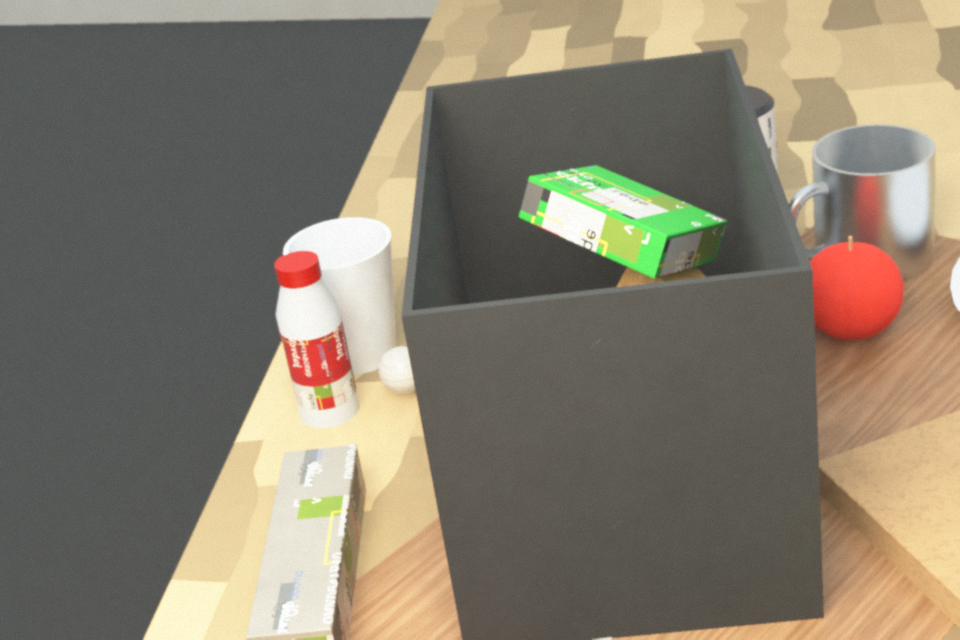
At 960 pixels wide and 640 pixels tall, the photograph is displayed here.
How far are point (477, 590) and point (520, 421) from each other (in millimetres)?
114

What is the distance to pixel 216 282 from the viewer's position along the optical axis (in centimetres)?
274.5

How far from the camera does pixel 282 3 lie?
12.887ft

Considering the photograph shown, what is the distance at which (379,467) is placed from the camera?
103.6 cm

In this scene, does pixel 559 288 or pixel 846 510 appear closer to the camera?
pixel 846 510

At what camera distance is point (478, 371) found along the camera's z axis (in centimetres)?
77.4

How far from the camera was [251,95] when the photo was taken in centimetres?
352.0

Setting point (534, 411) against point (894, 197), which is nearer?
point (534, 411)

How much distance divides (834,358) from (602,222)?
0.263 m

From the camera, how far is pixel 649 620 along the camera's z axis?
2.804 ft

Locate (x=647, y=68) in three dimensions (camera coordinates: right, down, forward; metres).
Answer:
(0.109, -0.163, 1.004)

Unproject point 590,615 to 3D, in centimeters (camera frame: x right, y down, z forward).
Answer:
(6.1, 16.3, 85.3)

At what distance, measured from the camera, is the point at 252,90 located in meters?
3.547

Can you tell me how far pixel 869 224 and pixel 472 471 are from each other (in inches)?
17.87

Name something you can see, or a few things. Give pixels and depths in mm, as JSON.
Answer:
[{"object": "box", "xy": [622, 220], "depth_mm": 887}]

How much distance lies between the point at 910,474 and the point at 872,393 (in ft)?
0.399

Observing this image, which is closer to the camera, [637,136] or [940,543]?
[940,543]

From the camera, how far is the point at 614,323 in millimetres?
759
